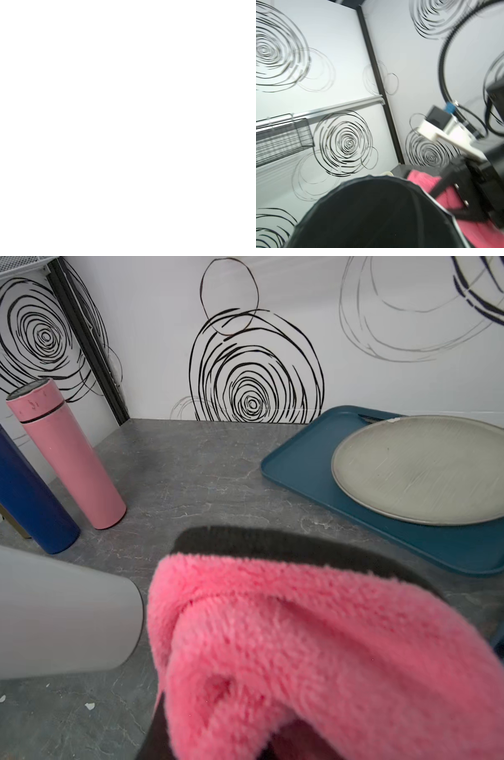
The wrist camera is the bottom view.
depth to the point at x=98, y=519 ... 17 in
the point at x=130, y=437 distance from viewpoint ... 27 in
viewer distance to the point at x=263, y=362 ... 22 in
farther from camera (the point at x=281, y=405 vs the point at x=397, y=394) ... The point at x=281, y=405
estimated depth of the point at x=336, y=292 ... 18 in
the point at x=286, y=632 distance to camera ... 2 in
